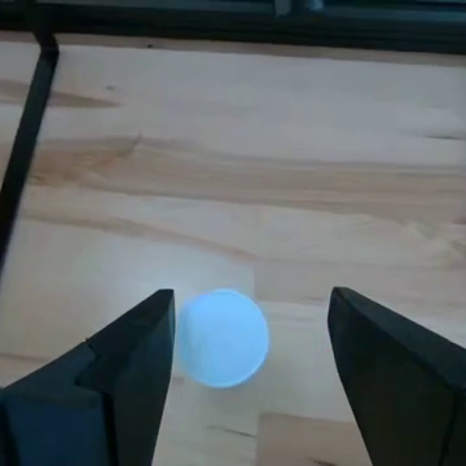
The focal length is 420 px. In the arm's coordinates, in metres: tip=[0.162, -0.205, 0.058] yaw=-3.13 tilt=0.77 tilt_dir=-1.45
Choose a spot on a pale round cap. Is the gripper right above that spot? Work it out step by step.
Pale round cap: at (223, 338)
Where the gripper would land: (255, 311)
Gap right in the image ≈ -0.009 m
Gap up in the image ≈ -0.007 m
Image right, in the arm's axes = (cos(yaw), sin(yaw)) = (cos(-3.13), sin(-3.13)) = (-1.000, -0.012)
Image up, in the arm's axes = (-sin(yaw), cos(yaw)) = (0.012, -1.000)
Move = gap right · image right + gap up · image up = -0.009 · (-1.000, -0.012) + (-0.007) · (0.012, -1.000) = (0.009, 0.007) m
Goal = tip + move = (0.162, -0.205) + (0.009, 0.007) = (0.171, -0.198) m
Distance to move = √(0.009² + 0.007²) = 0.011 m
Lined up (within 0.02 m)? 0.011 < 0.02, so yes
